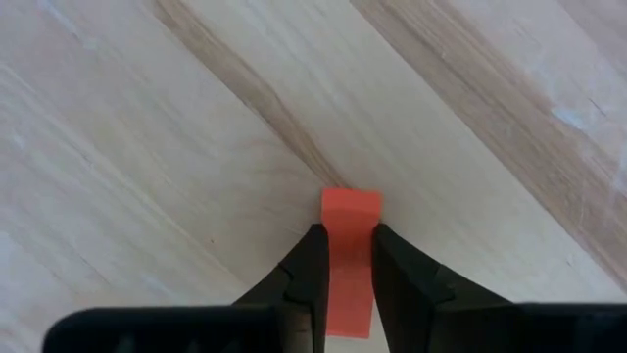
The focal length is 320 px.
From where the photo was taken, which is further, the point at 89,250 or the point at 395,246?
the point at 89,250

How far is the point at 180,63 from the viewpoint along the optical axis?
0.10m

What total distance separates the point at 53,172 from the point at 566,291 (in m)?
0.18

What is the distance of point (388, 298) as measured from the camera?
0.269 ft

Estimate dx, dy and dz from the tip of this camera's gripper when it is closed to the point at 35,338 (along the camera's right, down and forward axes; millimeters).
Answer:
(-108, 37, 1)

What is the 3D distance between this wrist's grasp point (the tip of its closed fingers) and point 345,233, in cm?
1.1

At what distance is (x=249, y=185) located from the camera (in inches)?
4.03

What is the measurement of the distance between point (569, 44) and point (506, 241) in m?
0.06

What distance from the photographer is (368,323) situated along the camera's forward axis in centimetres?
10.4

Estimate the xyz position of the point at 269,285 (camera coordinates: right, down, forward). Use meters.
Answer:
(-0.009, 0.022, 0.064)

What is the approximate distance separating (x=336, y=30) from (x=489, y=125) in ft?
0.18

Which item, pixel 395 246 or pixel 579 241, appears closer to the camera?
pixel 395 246

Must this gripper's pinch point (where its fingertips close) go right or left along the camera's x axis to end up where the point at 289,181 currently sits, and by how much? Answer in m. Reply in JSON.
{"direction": "left", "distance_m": 0.019}

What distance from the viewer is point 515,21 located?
0.313 feet

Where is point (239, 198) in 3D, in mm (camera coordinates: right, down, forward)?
(-25, 6, 103)

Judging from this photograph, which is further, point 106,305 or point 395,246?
point 106,305

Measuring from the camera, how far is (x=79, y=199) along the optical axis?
10.3cm

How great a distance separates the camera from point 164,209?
104 mm

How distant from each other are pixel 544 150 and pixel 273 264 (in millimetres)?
95

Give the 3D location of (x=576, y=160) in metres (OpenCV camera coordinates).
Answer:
(0.084, -0.006, 0.102)

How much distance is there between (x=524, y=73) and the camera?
0.10m

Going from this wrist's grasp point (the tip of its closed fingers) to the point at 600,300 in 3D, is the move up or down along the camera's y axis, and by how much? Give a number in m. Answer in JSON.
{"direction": "down", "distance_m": 0.023}

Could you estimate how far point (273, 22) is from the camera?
0.312 ft

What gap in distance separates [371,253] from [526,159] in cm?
5.9

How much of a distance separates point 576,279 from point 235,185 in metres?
0.12
